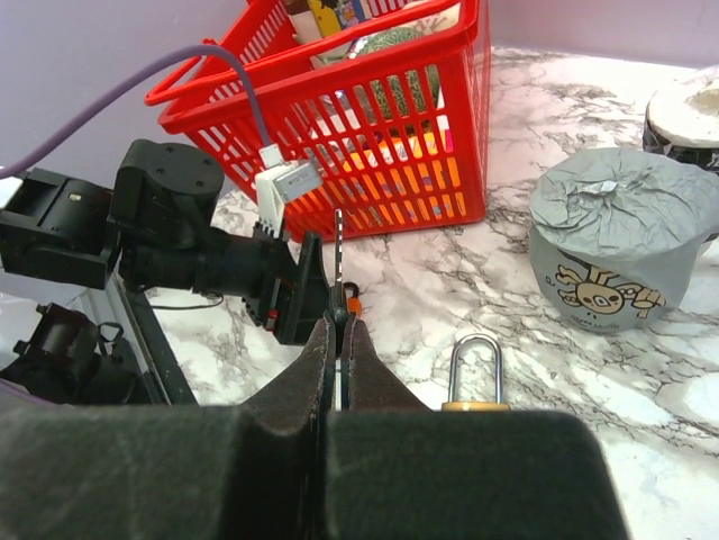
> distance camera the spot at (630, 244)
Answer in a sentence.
The spot at (630, 244) lies at roughly 289 mm from the camera.
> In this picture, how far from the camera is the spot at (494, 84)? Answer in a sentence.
Along the camera's viewing axis, the spot at (494, 84) is 675 mm out.
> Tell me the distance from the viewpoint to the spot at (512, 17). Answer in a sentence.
The spot at (512, 17) has a depth from the camera of 694 mm.
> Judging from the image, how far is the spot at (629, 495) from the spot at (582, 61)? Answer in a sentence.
The direct distance between the spot at (629, 495) and the spot at (582, 61) works out to 581 mm.
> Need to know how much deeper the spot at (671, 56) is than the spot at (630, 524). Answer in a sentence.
The distance from the camera to the spot at (671, 56) exceeds that to the spot at (630, 524) by 264 mm.
